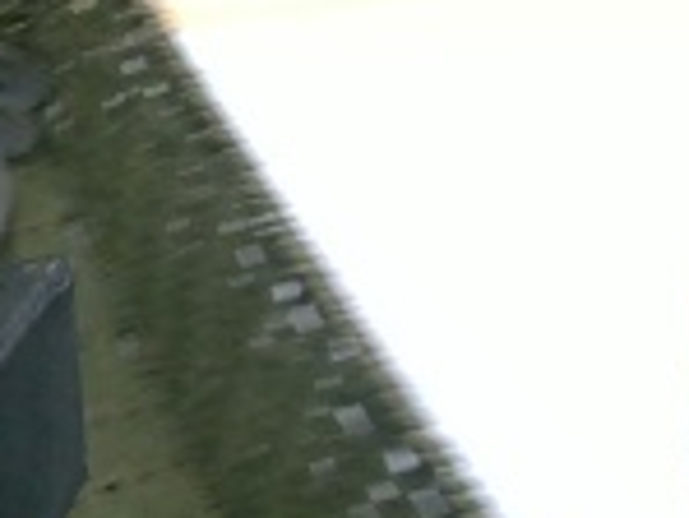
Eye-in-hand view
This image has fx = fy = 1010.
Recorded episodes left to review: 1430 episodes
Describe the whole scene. The photo is blurry and tilted, with a bright, washed-out white area filling much of the right side. A green area dotted with small pale, blocky shapes, perhaps trees and buildings seen from afar, slants down from the upper left. A dark blue-grey shape sits at the lower left edge.
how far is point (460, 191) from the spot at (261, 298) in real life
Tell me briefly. Around 0.206 metres, point to point.
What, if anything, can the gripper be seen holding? Nothing that can be seen.
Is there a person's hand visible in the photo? No, none is visible.
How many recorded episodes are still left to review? There are 1430 episodes left to review.
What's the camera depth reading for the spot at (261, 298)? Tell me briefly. About 0.237 metres.
